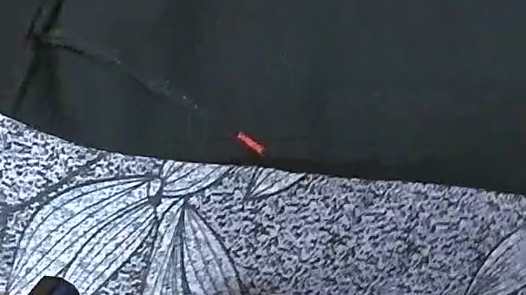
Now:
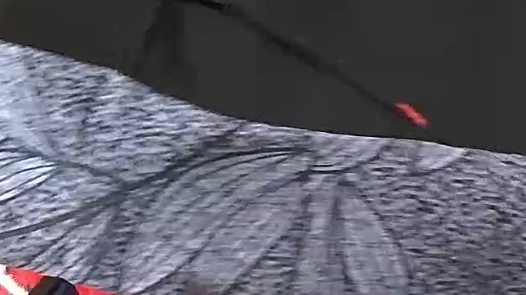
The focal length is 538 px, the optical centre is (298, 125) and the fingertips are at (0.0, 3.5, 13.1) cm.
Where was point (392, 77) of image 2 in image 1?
[235, 110]
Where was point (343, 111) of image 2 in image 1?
[193, 141]
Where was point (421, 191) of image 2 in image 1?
[255, 214]
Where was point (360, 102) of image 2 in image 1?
[207, 133]
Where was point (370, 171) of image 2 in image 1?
[211, 195]
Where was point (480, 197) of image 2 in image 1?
[313, 219]
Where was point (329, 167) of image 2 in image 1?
[176, 191]
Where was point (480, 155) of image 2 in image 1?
[314, 180]
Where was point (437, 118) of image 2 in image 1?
[274, 146]
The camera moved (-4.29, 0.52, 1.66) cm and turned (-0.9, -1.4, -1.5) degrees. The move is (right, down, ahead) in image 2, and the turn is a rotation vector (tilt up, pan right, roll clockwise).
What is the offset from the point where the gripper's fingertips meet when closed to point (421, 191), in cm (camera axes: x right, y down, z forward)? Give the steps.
Match in image 1: (255, 214)
Lens distortion: small
Corrected for the turn = (255, 214) rotated by (0.9, 1.4, 1.5) degrees = (266, 204)
Disparity in x = 266 − 421 = -155 px
Pixels from centre = 266 − 298 = -32 px
Depth = (focal length × move right − pixels from centre × move ahead) ÷ disparity = (538 × (-4.29) − (-32) × 1.66) ÷ (-155) = (-2308.02 − (-53.12)) ÷ (-155) = -2254.9 ÷ (-155) = 14.5 cm
Right of the camera = (x − centre x) × depth ÷ focal length = (421 − 298) × 14.5 ÷ 538 = 3.3 cm
Down from the camera = (y − centre y) × depth ÷ focal length = (191 − 125) × 14.5 ÷ 538 = 1.8 cm
Offset = (right, down, depth) − fingertips = (3.3, 1.8, 14.5) − (0.0, 3.5, 13.1) = (3.3, -1.7, 1.4) cm
Between the fingers? no
